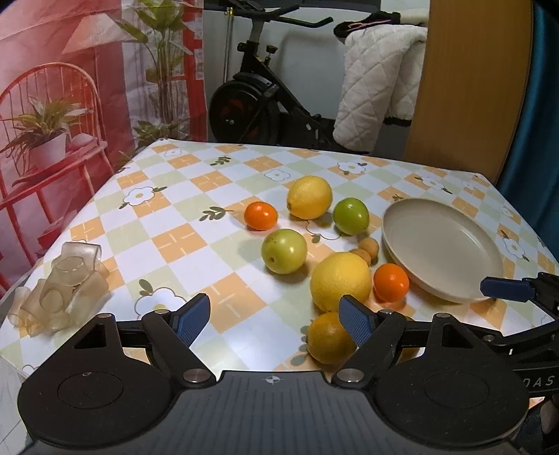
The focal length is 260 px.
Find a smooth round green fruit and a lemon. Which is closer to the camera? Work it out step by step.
Smooth round green fruit: pixel (284, 247), depth ~ 25.5 cm
Lemon: pixel (309, 196), depth ~ 31.7 cm
Compare the depths: 25.5 < 31.7
Closer: smooth round green fruit
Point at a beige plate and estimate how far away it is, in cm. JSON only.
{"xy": [445, 251], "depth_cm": 30.3}
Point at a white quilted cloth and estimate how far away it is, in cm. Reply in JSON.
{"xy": [383, 65], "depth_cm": 65.2}
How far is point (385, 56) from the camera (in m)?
0.633
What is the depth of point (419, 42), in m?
0.606
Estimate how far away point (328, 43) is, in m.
1.061
